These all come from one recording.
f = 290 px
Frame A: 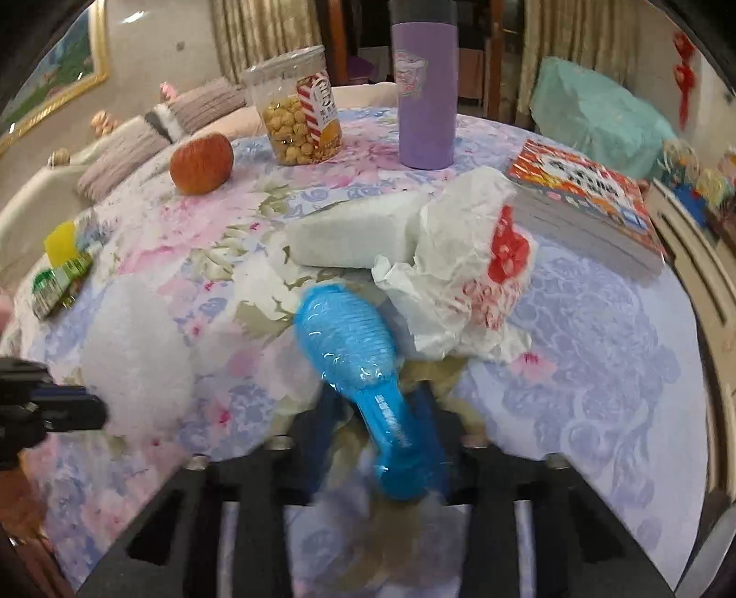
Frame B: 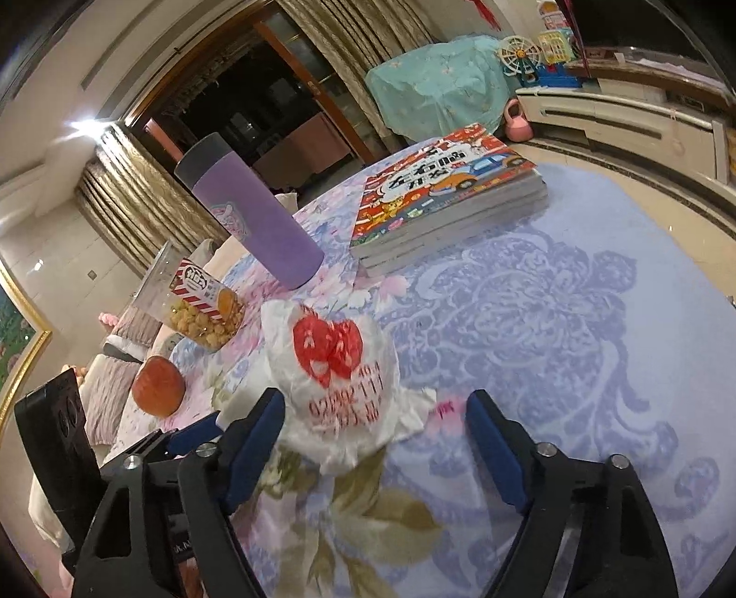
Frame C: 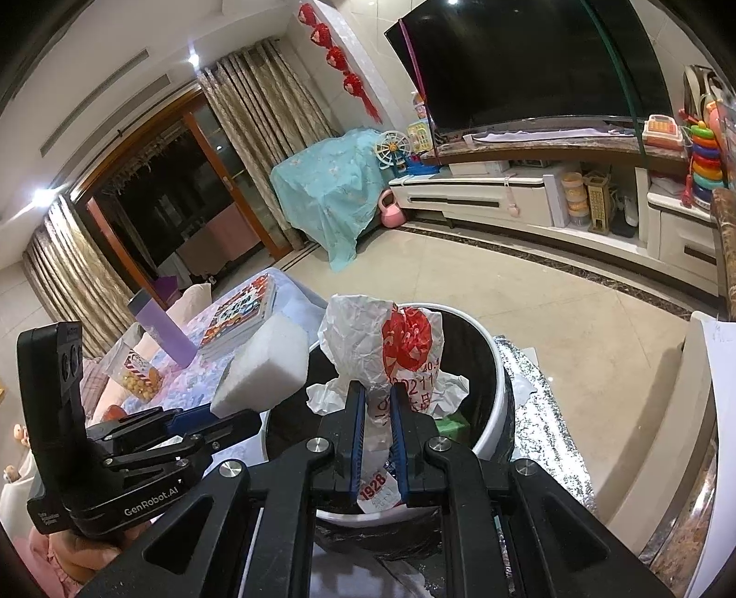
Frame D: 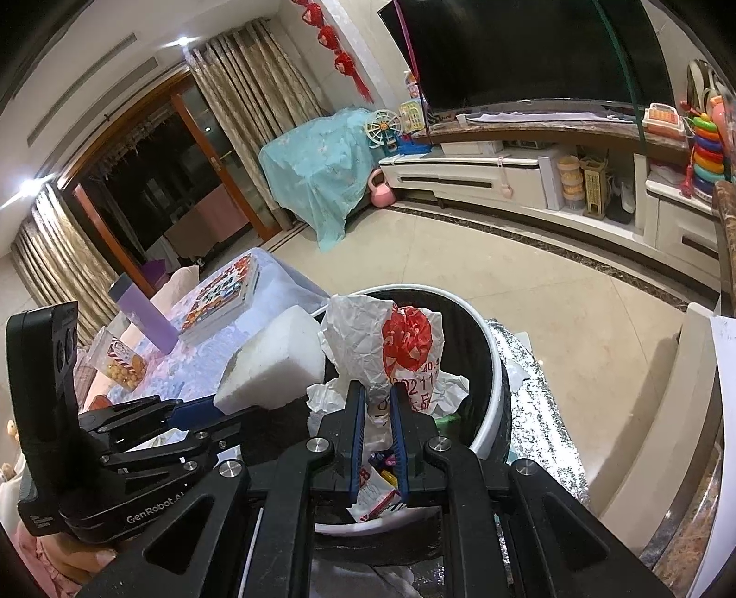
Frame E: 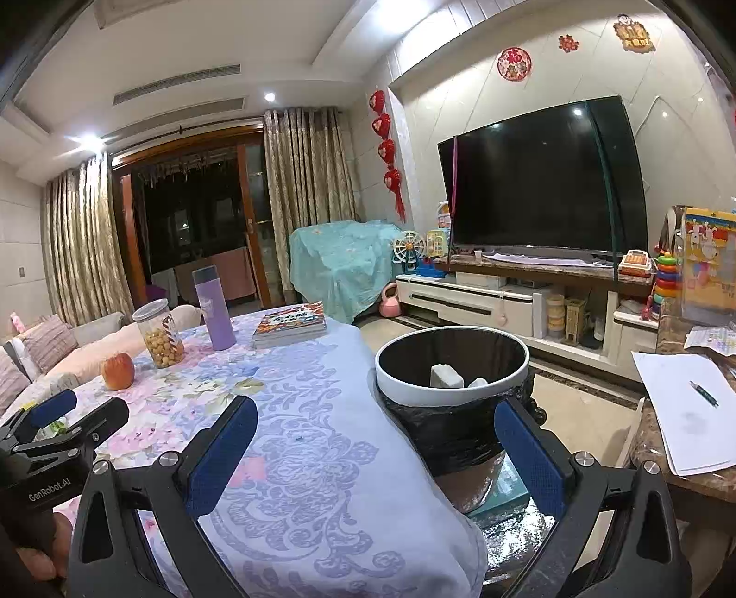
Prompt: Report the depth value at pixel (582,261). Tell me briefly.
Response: Close to 108.0 cm.

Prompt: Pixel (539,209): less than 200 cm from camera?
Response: Yes

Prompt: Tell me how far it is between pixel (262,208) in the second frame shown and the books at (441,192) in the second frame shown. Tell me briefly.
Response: 17.6 cm

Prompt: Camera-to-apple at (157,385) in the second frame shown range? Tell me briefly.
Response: About 31.0 cm from the camera.

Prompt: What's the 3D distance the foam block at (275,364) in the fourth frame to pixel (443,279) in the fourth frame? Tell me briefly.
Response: About 103.0 cm apart.

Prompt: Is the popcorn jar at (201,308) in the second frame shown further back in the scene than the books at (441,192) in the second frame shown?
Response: Yes

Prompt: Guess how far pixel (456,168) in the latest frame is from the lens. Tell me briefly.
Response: 158.1 cm or so.

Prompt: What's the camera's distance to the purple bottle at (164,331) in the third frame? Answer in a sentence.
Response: The camera is 49.0 cm from the purple bottle at (164,331) in the third frame.

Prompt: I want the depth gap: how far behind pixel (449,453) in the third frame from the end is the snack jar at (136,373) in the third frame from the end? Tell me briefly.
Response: Close to 40.9 cm.

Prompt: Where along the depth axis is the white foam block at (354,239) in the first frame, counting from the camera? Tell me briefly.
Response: The depth is 14.5 cm.

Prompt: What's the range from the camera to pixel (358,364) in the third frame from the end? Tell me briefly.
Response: Roughly 12.4 cm.

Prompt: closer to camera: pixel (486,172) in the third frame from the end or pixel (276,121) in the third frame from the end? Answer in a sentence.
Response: Pretty sure it's pixel (486,172) in the third frame from the end.

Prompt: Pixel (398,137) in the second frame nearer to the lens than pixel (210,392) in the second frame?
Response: No

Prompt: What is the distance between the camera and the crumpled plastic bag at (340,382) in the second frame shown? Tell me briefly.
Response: Its depth is about 11.7 cm.

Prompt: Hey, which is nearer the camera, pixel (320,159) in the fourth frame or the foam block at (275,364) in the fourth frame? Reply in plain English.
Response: The foam block at (275,364) in the fourth frame, I think.

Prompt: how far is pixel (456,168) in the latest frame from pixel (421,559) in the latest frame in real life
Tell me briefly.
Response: approx 183.1 cm

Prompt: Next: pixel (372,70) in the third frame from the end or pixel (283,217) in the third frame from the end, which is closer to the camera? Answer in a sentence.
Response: The nearer one is pixel (372,70) in the third frame from the end.

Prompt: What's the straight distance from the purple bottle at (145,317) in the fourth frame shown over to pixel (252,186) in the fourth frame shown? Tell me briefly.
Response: The distance is about 249.2 cm.

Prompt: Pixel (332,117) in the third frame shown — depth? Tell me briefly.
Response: Looks like 249.5 cm.

